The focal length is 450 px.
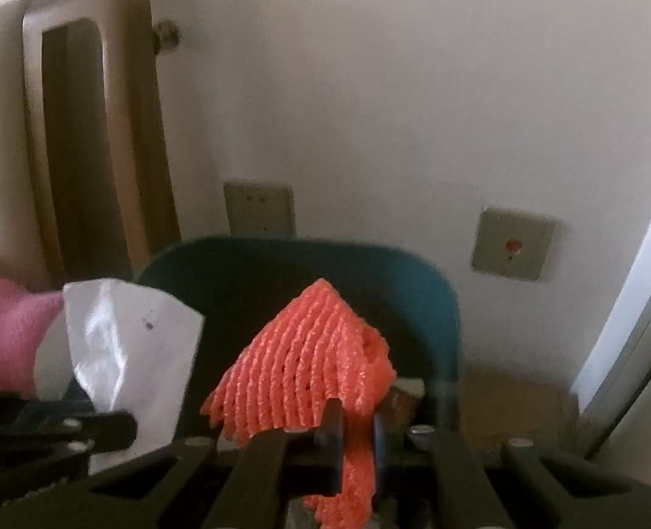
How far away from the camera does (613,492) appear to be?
0.06 m

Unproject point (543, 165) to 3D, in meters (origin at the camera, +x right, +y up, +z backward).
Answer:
(0.198, 0.095, -0.377)

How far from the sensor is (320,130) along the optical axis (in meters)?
0.42

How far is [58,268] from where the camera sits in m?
0.47

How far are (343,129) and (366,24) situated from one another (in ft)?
0.34

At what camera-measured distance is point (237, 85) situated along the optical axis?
406mm

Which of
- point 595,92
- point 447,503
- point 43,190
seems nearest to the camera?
point 447,503

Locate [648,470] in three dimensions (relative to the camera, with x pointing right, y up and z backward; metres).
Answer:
(0.338, -0.210, -0.351)

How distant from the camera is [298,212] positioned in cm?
47.6

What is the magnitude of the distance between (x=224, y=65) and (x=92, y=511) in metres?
0.41

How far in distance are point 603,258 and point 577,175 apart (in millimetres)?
101

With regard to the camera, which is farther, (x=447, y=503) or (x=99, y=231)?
(x=99, y=231)

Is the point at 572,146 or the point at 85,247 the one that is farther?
the point at 85,247

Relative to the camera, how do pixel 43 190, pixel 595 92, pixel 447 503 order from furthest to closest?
pixel 43 190 → pixel 595 92 → pixel 447 503

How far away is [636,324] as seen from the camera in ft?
1.26

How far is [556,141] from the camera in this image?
1.180 ft

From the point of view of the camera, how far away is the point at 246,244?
0.33 metres

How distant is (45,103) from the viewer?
1.242 ft

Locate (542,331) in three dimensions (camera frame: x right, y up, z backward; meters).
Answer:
(0.253, -0.075, -0.484)

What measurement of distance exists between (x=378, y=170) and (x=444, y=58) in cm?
12.6

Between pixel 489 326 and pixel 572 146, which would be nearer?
pixel 572 146

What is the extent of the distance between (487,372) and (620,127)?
13.64 inches

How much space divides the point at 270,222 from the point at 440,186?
18.5 centimetres
